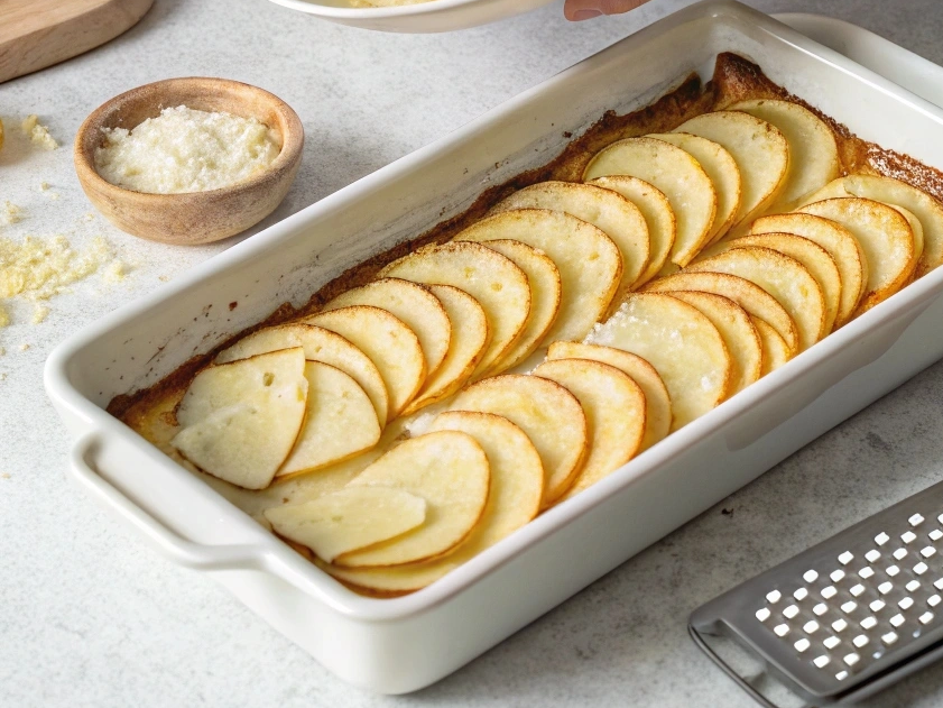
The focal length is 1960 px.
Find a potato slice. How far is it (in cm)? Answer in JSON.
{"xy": [495, 514], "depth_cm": 64.6}
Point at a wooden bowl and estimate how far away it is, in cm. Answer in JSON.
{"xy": [203, 203], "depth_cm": 76.5}
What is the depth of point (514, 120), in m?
0.777
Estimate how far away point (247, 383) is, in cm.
69.3
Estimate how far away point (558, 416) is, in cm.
67.3
